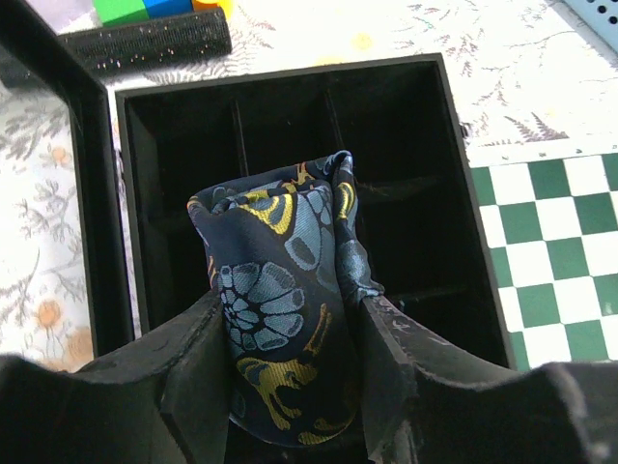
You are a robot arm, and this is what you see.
Operator: Which is farther away in this picture, the point at (152, 261) or the point at (523, 144)?
1: the point at (523, 144) 2: the point at (152, 261)
Robot: 1
Operator: From the viewpoint of this shot, is the point at (402, 252) under 0.2 m away?
1: Yes 2: No
Robot: 2
Operator: Which is the far one, the point at (293, 429) or the point at (406, 149)?
1: the point at (293, 429) 2: the point at (406, 149)
Robot: 2
Operator: Has the point at (413, 129) got more than 0.8 m of space between it and the camera?
1: Yes 2: No
Robot: 2
Operator: Estimate the distance from the camera to the point at (288, 129).
1: 0.369 m 2: 0.782 m 3: 1.656 m
Robot: 1
